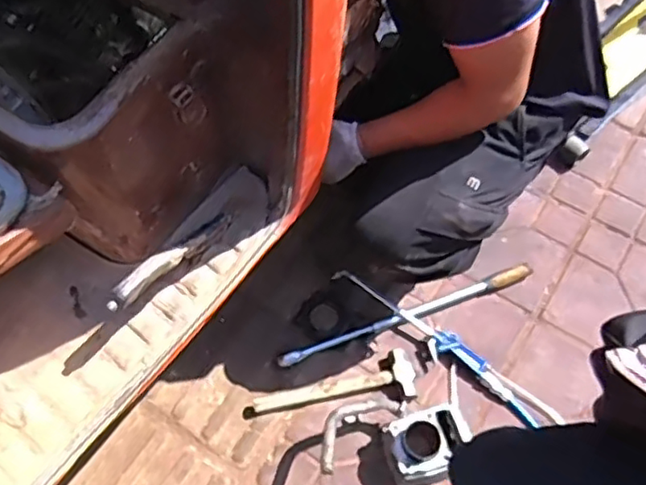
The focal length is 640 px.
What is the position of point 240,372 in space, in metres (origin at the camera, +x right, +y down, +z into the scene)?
(-0.170, 0.266, 1.297)

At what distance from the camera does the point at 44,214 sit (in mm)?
688

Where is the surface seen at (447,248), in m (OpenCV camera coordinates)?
(0.208, 0.010, 1.069)

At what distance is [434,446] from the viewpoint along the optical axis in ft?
3.783

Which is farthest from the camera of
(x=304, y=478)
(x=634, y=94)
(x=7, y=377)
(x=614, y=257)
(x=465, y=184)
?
(x=634, y=94)

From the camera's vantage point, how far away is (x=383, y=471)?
3.952 ft

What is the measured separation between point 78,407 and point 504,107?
2.510ft

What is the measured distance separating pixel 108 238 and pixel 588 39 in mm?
805

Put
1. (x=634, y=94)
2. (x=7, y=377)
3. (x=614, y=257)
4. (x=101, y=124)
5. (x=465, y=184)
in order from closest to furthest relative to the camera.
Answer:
1. (x=101, y=124)
2. (x=7, y=377)
3. (x=465, y=184)
4. (x=614, y=257)
5. (x=634, y=94)

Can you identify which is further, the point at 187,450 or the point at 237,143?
the point at 187,450

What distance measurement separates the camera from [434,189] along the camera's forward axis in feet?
3.424

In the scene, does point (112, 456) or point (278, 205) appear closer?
point (278, 205)

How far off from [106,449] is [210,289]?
51.7cm

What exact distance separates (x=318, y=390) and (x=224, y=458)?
221mm

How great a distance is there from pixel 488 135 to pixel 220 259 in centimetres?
48.2

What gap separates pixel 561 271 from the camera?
142.6 cm

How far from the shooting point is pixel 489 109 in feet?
3.316

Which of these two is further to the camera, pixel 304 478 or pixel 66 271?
pixel 304 478

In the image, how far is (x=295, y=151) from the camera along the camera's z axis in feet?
2.754

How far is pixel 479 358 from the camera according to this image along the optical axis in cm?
130.4

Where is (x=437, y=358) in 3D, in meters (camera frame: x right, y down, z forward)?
(0.233, 0.236, 1.305)

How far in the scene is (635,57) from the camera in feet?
5.431

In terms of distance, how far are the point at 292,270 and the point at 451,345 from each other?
0.364m
